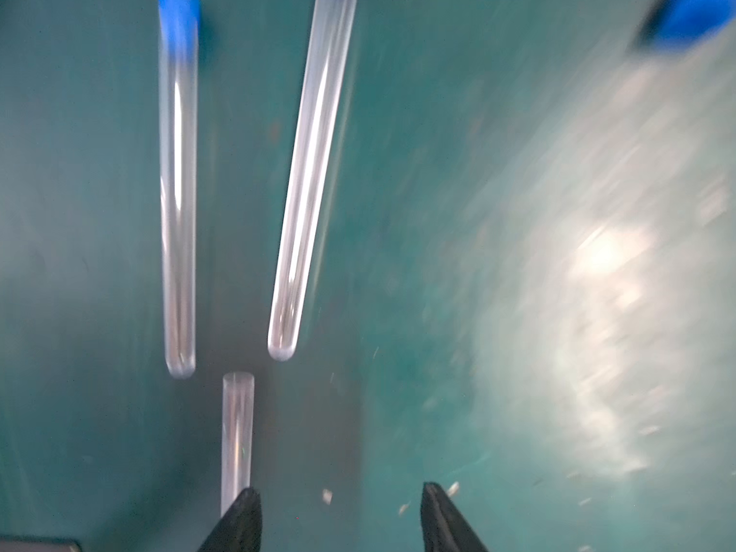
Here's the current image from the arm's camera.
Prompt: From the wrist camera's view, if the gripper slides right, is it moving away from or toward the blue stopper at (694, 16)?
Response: Toward.

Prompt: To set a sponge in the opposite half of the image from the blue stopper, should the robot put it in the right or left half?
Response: Left.

